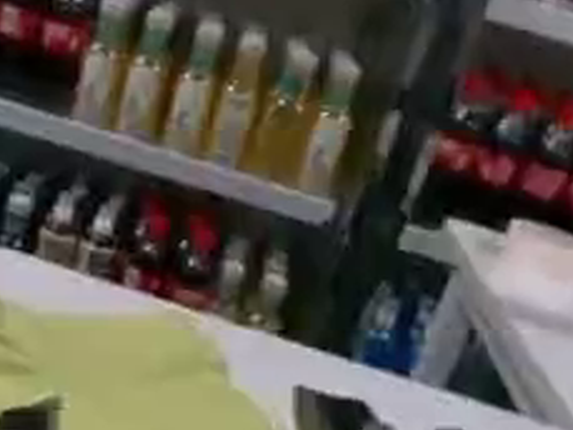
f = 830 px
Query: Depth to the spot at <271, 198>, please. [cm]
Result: 125.8 cm, roughly.
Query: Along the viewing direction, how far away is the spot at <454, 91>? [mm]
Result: The camera is 1143 mm from the spot at <454, 91>.
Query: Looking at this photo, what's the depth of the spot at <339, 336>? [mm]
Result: Approximately 1239 mm.
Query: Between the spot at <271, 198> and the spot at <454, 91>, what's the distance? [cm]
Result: The distance is about 30.2 cm.
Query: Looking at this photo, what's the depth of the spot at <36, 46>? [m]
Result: About 1.218 m.
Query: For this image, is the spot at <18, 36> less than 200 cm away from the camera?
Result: Yep.
